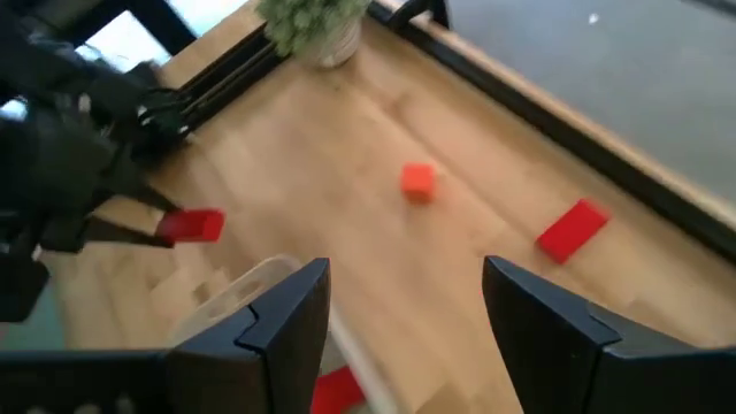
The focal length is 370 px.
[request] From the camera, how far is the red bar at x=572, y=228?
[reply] About 336 millimeters.
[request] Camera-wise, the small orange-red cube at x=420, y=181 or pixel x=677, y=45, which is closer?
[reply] Closer: the small orange-red cube at x=420, y=181
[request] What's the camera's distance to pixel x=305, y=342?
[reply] Roughly 81 millimeters.
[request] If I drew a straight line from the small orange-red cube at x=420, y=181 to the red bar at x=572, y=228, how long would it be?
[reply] ~146 millimeters
